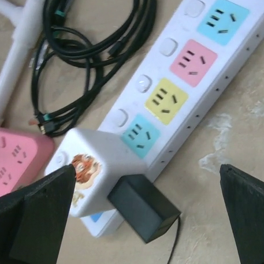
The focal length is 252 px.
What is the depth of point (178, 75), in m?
0.227
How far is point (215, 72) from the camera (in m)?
0.209
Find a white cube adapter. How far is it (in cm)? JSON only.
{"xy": [94, 166], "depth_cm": 18.8}
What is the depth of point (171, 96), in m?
0.228
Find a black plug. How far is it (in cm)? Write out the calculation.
Position in the image: (144, 207)
Edge pixels: (126, 221), (158, 189)
Apparent size = √((158 − 126)² + (221 − 189)²) = 45 px
Physical size ≈ 3.5 cm
Distance = focal length × physical size / apparent size = 252 × 3.5 / 45 = 19.6 cm
